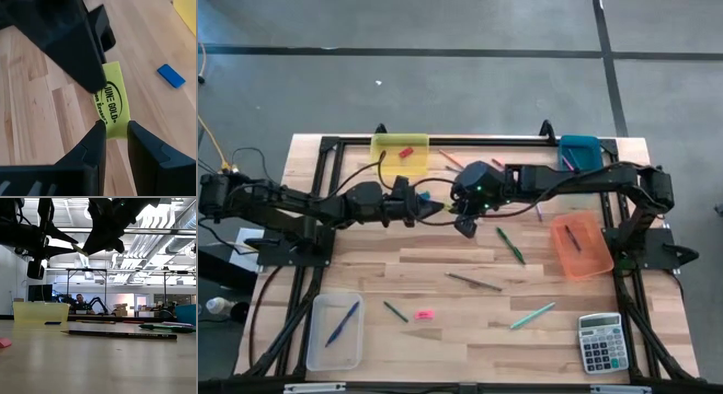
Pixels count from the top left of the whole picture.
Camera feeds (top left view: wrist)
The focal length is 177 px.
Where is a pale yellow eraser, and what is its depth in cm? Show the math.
Position in the image: (112, 103)
Edges: (103, 65), (119, 138)
Size in the image = √((119 - 103)² + (138 - 65)²) = 75 px
Physical size ≈ 5.0 cm
Distance from the camera = focal length · physical size / size in the image = 177 · 5.0 / 75 = 11.8 cm
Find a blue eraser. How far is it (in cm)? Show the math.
Position in the image: (172, 76)
Edges: (161, 65), (181, 86)
Size in the image = √((181 - 161)² + (86 - 65)²) = 29 px
Physical size ≈ 5.0 cm
Distance from the camera = focal length · physical size / size in the image = 177 · 5.0 / 29 = 30.5 cm
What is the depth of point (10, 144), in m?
0.316
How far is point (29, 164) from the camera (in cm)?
29.6
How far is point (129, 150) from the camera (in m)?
0.095
